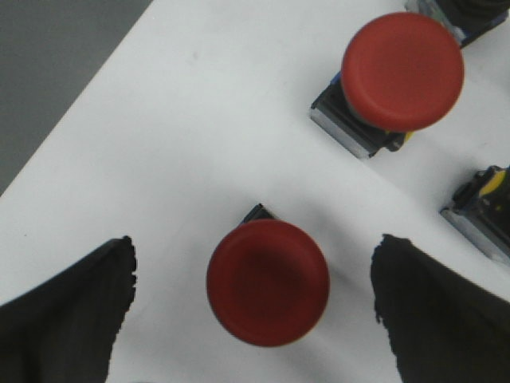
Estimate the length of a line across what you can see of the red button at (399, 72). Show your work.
Real span ≈ 3.8 cm
Endpoints: (341, 72), (463, 72)
Span in pixels = 463 - 341 = 122 px
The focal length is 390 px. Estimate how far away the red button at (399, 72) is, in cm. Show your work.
Depth = focal length * real span / span in pixels = 390 * 3.8 / 122 = 12.1 cm
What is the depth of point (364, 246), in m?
0.19
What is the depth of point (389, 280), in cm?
11.8
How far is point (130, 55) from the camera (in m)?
0.20
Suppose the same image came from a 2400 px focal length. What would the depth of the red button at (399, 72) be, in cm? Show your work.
Depth = focal length * real span / span in pixels = 2400 * 3.8 / 122 = 74.8 cm
